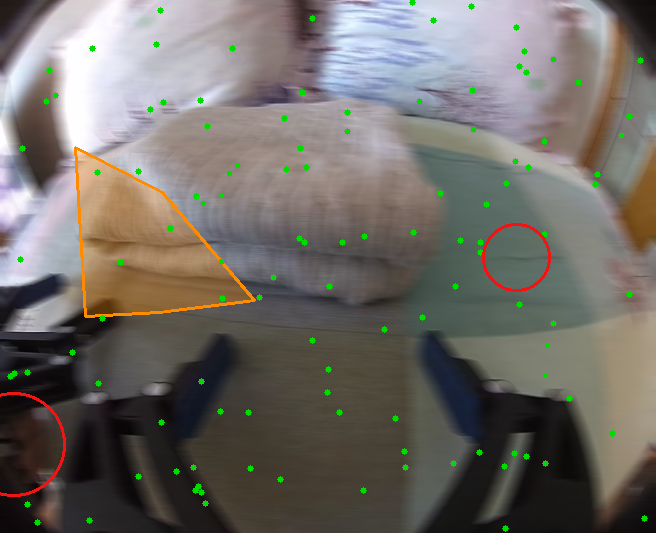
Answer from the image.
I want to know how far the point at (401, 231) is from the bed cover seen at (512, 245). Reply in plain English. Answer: Approximately 4.3 inches.
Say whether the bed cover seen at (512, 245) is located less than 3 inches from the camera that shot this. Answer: no
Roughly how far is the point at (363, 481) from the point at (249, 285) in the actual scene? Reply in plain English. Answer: roughly 4.1 inches
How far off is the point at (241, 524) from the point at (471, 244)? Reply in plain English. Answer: Around 7.3 inches.
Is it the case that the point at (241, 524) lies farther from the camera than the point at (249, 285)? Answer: no
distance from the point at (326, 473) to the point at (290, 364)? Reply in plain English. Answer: It comes to 1.9 inches.
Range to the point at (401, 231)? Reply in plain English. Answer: Maybe 4.1 inches.
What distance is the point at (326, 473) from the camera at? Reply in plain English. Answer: Depth: 3.7 inches.
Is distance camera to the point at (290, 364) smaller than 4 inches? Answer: no
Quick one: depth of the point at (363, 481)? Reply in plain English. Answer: 3.6 inches from the camera.
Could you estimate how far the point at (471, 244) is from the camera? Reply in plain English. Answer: Somewhere near 6.4 inches.
